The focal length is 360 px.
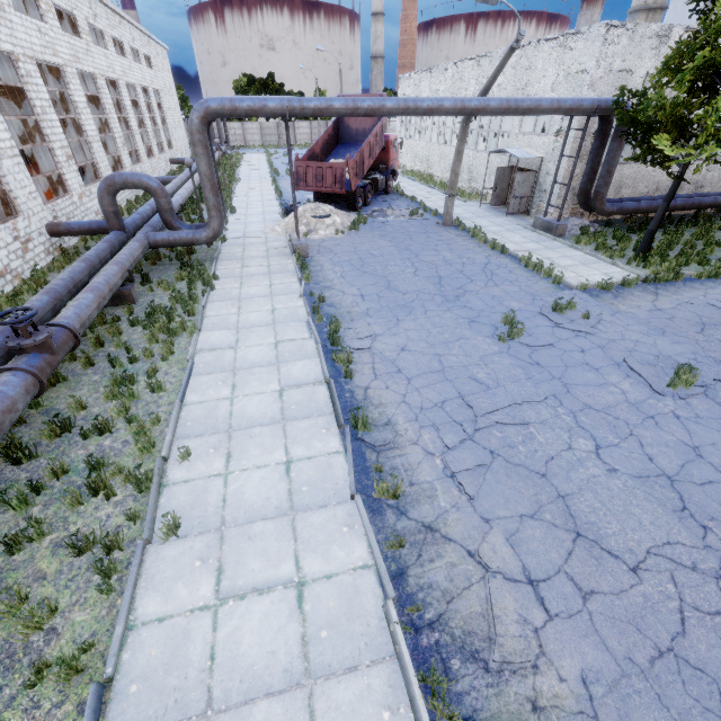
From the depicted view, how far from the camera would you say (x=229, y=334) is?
974 cm

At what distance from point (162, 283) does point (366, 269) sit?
7.19m

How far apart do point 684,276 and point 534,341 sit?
8.35 m

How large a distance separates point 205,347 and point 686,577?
9.77 m

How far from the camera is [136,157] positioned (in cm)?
2816

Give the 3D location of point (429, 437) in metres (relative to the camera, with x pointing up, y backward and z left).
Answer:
(-1.42, -6.64, -1.28)

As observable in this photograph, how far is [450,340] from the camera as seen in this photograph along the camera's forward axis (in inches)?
372

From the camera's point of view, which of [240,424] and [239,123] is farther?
[239,123]

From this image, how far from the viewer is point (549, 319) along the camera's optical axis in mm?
10289

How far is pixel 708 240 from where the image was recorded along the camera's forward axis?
15.7 metres

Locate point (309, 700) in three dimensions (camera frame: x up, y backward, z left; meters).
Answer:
(-3.47, -3.68, 0.52)

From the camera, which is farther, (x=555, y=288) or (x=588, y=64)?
(x=588, y=64)

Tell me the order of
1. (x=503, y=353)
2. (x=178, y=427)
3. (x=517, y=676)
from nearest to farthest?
1. (x=517, y=676)
2. (x=178, y=427)
3. (x=503, y=353)

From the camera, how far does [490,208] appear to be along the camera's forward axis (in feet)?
72.9

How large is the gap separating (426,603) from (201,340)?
25.7 ft

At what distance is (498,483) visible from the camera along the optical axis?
5.80m

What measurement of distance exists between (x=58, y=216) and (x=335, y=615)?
19.5m

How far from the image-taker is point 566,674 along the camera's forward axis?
12.6ft

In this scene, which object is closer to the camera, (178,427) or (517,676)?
(517,676)

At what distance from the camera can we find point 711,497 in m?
5.59

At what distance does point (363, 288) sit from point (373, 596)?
31.0 ft

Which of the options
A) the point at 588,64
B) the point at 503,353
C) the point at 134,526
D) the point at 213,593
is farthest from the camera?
the point at 588,64

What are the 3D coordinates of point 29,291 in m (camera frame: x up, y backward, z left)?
(2.31, -12.00, 11.01)
